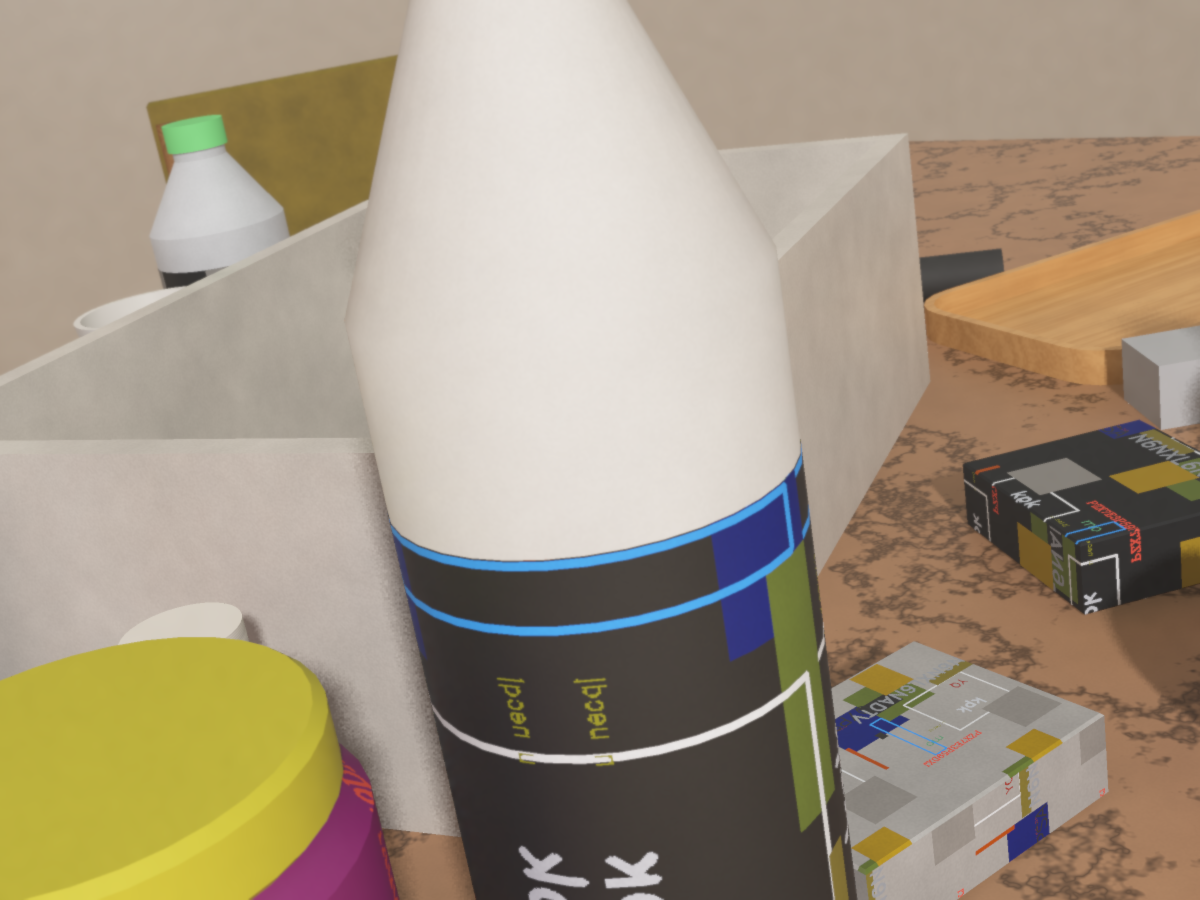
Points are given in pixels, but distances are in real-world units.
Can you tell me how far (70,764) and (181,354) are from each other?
0.402 m

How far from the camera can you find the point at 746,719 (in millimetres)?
262

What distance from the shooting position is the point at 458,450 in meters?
0.243

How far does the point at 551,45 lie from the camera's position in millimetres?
235

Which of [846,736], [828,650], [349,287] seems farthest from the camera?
[349,287]

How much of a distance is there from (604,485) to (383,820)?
0.244 m

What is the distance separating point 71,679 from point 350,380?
47.2cm

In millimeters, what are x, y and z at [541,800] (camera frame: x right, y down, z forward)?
(-10, 61, 265)

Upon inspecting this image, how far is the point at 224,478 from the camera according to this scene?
424mm

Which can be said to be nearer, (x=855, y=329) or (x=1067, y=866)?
(x=1067, y=866)

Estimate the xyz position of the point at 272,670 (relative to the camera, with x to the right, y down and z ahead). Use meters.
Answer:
(-0.054, 0.036, 0.253)

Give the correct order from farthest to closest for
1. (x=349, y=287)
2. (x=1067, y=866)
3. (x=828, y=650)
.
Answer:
(x=349, y=287) → (x=828, y=650) → (x=1067, y=866)

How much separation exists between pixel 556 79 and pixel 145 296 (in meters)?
0.546

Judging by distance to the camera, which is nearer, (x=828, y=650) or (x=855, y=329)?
(x=828, y=650)

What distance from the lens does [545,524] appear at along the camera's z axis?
243 mm

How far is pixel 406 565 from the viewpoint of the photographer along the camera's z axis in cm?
26.8

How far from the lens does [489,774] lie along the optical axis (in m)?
0.270

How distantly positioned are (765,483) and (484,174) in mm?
69

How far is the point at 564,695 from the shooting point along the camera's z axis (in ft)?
0.835

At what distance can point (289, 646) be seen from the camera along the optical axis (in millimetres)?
439

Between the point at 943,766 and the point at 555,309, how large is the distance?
0.212 metres

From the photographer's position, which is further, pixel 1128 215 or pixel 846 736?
pixel 1128 215

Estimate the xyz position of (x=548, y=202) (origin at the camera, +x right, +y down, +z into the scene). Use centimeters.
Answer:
(-0.8, -3.8, 23.3)
